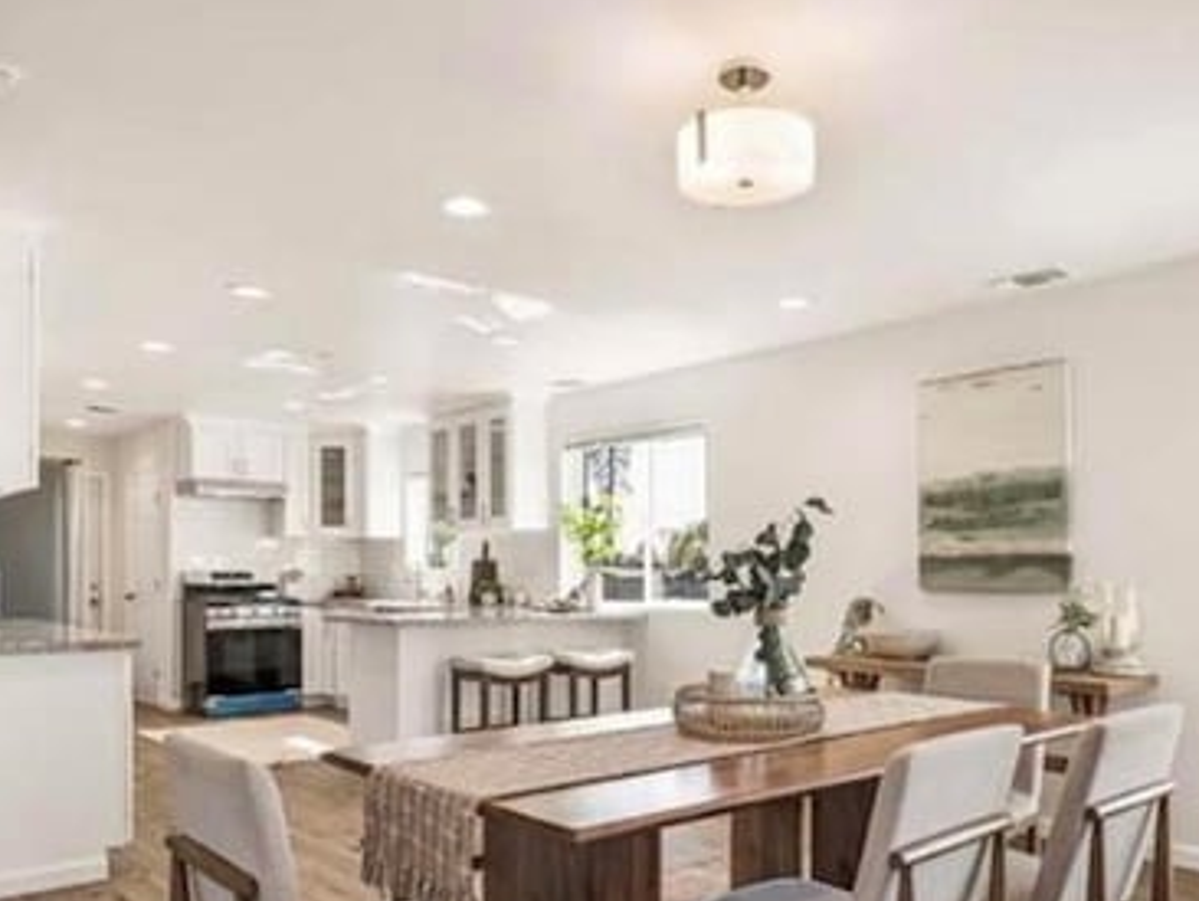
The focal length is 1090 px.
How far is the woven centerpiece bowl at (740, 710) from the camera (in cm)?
275.6
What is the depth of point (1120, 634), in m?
4.395
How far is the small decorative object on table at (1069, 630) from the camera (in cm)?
444.5
